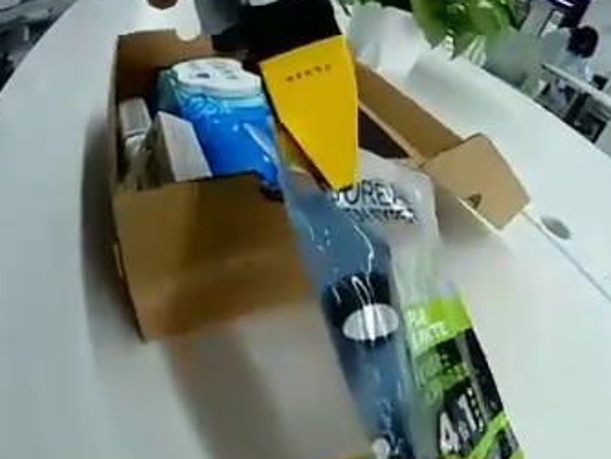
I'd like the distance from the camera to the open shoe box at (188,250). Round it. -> approximately 16 cm
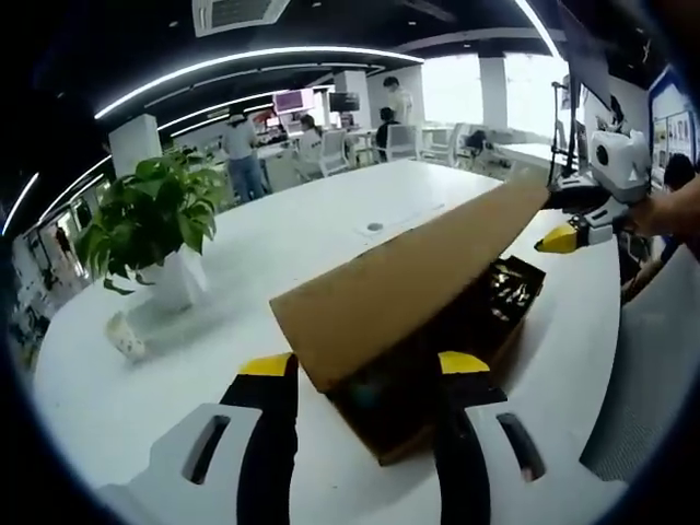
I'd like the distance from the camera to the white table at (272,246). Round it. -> approximately 55 cm
